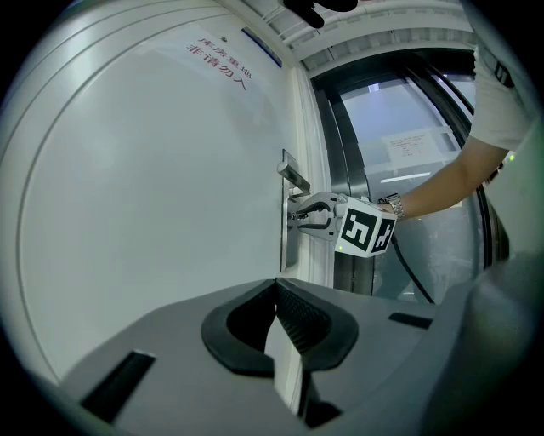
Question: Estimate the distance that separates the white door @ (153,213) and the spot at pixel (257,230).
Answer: 170 millimetres

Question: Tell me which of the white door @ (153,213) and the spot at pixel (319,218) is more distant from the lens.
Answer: the spot at pixel (319,218)

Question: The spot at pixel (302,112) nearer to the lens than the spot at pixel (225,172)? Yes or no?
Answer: no

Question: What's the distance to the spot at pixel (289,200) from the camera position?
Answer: 316 millimetres

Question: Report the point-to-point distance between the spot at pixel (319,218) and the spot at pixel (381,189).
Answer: 487 millimetres

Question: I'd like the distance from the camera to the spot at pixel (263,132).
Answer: 284 millimetres

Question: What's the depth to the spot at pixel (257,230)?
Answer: 245 millimetres

